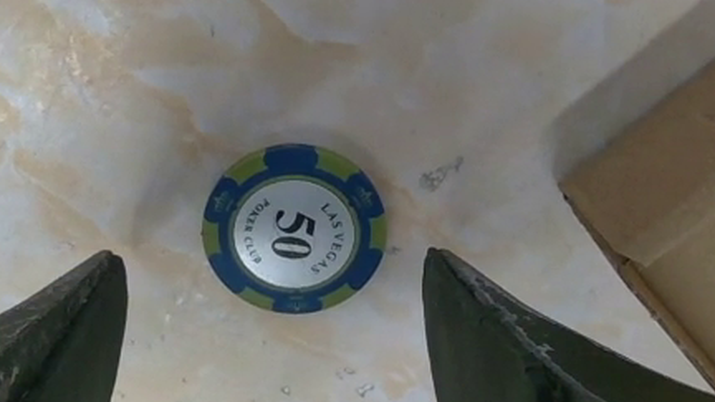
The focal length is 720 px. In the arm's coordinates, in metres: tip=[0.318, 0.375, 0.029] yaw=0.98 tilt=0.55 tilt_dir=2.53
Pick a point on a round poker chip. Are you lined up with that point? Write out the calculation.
Round poker chip: pixel (295, 210)
Spot straight below the gripper: (274, 246)
Offset right in the image ≈ 0.005 m
Offset up in the image ≈ 0.009 m
Image right, in the arm's axes = (cos(yaw), sin(yaw)) = (cos(0.98), sin(0.98)) = (0.557, 0.830)
Image up, in the arm's axes = (-sin(yaw), cos(yaw)) = (-0.830, 0.557)
Move = offset right * image right + offset up * image up = 0.005 * (0.557, 0.830) + 0.009 * (-0.830, 0.557) = (-0.005, 0.009) m
Target = tip + move = (0.318, 0.375) + (-0.005, 0.009) = (0.313, 0.384) m
Length of the move = sqrt((-0.005)^2 + 0.009^2) = 0.010 m
Lined up (within 0.02 m)? 0.010 < 0.02, so yes
